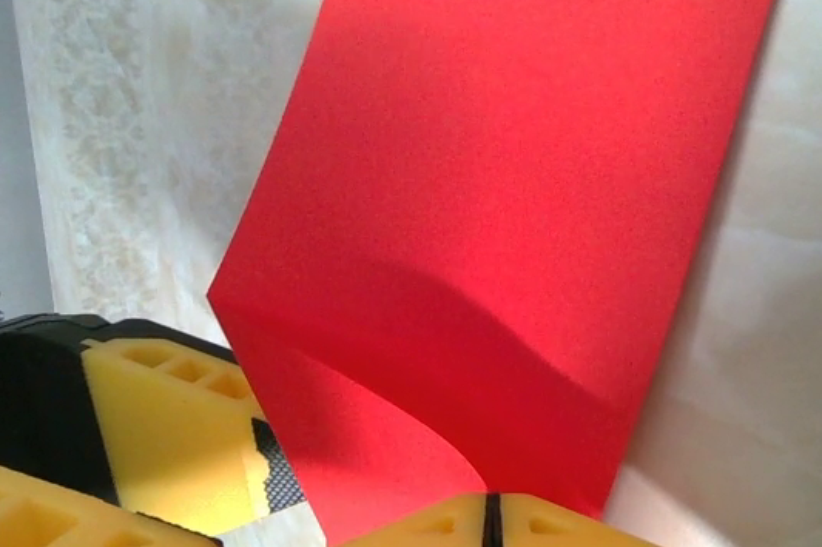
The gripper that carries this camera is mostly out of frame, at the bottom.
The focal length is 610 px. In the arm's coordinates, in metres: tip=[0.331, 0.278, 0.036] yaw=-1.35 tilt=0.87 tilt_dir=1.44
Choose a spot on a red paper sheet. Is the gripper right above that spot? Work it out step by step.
Red paper sheet: pixel (446, 291)
Where the gripper would land: (583, 479)
Error right in the picture ≈ -0.032 m
Error up in the picture ≈ 0.030 m
Picture right, in the arm's axes = (cos(yaw), sin(yaw)) = (cos(-1.35), sin(-1.35)) = (0.219, -0.976)
Picture up, in the arm's axes = (-sin(yaw), cos(yaw)) = (0.976, 0.219)
Move = error right × picture right + error up × picture up = -0.032 × (0.219, -0.976) + 0.030 × (0.976, 0.219) = (0.022, 0.038) m
New position = tip + move = (0.331, 0.278) + (0.022, 0.038) = (0.353, 0.316) m
Length of the move = √(0.022² + 0.038²) = 0.044 m
Lined up (within 0.02 m)? 0.044 ≥ 0.02, so no
